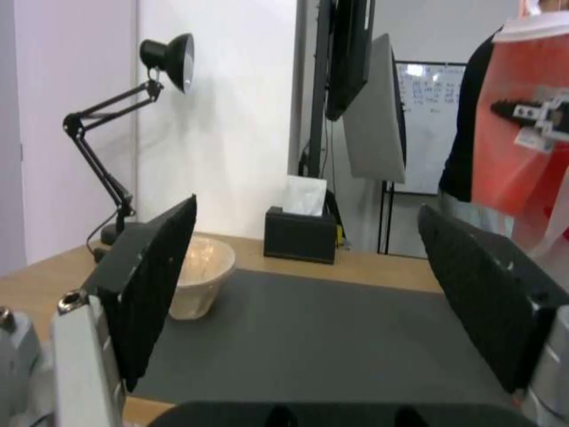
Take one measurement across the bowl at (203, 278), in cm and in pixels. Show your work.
Actual size ≈ 16.3 cm
Edge pixels: (190, 319), (217, 240)
Size in the image = √((217 - 190)² + (319 - 240)²) = 83 px
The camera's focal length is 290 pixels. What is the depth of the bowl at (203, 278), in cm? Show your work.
Depth = focal length × actual size / size in the image = 290 × 16.3 / 83 = 57.0 cm
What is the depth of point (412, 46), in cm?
279.3
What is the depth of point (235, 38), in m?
0.936
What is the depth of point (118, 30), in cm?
94.1
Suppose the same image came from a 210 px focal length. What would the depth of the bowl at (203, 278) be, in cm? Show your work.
Depth = focal length × actual size / size in the image = 210 × 16.3 / 83 = 41.2 cm
